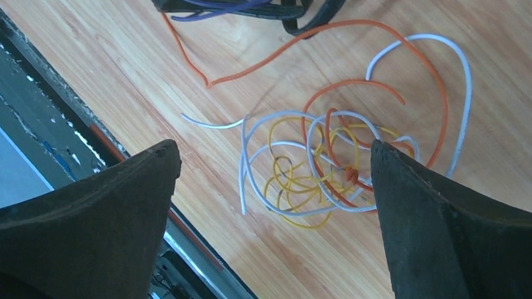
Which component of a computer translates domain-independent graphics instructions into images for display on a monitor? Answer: The graphics processing unit (GPU)
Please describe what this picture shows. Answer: The picture shows a tangle of thin, colourful strands resembling wires on a light wooden surface, with two dark gripper fingers at the sides.
The gripper needs to line up with the spot at x=40, y=102; what side-to-side move does that take? Roughly is fine. Spell it out. Answer: Left two hundred thirty millimetres.
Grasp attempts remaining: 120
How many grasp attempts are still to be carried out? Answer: 120 grasp attempts
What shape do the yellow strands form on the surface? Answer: The yellow strands form a tangle of irregular, curving loops.
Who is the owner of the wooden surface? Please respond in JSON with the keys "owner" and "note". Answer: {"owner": null, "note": "The owner cannot be determined from the photo."}
How far must I push the gripper forward so the fingertips line up with the spot at x=40, y=102? Roughly is fine. Spell it out. Answer: One hundred thirty-six millimetres.
